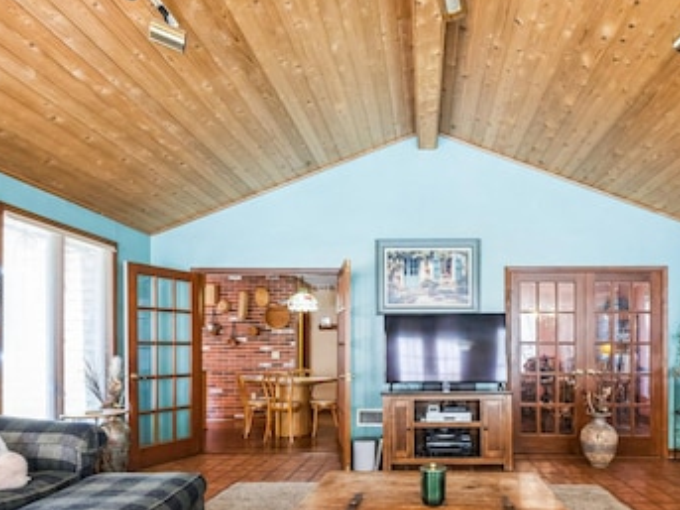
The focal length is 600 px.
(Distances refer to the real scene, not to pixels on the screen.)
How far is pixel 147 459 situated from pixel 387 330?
246 cm

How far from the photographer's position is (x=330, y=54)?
3965mm

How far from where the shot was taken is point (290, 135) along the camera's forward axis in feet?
16.9

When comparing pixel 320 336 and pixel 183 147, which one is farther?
pixel 320 336

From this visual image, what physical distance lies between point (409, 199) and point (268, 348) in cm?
375

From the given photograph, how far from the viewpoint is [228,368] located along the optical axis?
28.9 ft

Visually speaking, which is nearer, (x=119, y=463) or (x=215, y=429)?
(x=119, y=463)

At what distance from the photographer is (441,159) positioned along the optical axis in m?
6.10

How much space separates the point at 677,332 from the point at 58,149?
558 cm

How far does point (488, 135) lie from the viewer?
562cm

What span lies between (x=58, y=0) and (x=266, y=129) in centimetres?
217

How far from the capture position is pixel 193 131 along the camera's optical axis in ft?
14.9

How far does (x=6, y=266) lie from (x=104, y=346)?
137cm

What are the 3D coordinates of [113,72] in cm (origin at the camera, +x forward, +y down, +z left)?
(350, -101, 122)

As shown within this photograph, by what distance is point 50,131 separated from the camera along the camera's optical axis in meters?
3.99

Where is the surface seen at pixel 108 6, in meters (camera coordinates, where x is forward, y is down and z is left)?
(2.94, -1.15, 1.05)

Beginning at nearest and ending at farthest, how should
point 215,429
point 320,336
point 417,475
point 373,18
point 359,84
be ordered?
point 417,475 < point 373,18 < point 359,84 < point 215,429 < point 320,336

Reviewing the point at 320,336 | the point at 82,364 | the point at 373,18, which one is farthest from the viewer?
the point at 320,336

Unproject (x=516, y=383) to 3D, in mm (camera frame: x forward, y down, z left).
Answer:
(5823, 1289, -1780)

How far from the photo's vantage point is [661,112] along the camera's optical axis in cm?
376

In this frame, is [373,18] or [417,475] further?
[373,18]

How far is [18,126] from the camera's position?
382cm

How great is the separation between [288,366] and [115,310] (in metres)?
3.45
